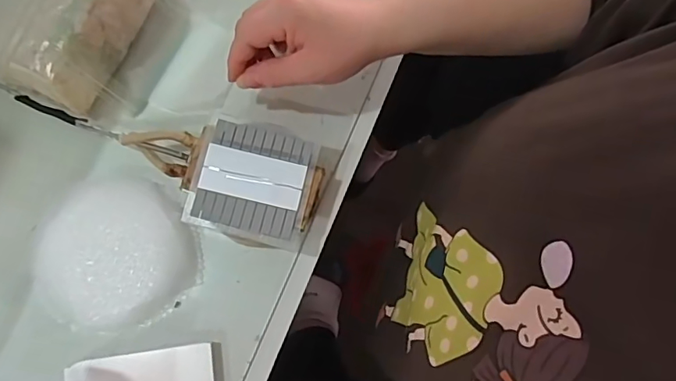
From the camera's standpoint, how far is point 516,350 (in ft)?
0.88

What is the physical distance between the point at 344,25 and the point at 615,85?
0.18m

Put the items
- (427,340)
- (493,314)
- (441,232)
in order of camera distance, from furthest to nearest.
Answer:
(441,232), (427,340), (493,314)

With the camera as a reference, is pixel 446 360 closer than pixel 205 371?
Yes

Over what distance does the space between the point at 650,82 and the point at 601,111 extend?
0.03 m

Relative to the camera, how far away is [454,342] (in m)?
0.30

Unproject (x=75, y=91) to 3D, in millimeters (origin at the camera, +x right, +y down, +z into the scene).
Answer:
(-204, -77, 400)

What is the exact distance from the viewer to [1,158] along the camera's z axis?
0.42m

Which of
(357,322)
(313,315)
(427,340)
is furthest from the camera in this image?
(357,322)

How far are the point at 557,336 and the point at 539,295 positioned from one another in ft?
0.08

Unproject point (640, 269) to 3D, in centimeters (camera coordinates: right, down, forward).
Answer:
(13.5, 3.5, 23.0)

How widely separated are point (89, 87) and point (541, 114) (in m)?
0.33

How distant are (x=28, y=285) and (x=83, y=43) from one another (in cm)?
19.6

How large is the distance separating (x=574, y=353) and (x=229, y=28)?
376mm

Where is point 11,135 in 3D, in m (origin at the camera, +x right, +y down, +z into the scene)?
(-0.268, -0.045, 0.423)

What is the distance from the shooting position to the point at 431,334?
318 mm

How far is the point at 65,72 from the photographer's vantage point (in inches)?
15.27

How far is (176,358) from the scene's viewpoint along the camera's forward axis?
1.289 feet

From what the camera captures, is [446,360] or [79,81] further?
[79,81]

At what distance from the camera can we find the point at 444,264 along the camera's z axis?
0.33 m

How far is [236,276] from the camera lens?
417 mm

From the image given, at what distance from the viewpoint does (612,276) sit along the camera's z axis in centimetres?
24.2

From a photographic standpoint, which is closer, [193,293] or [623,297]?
[623,297]
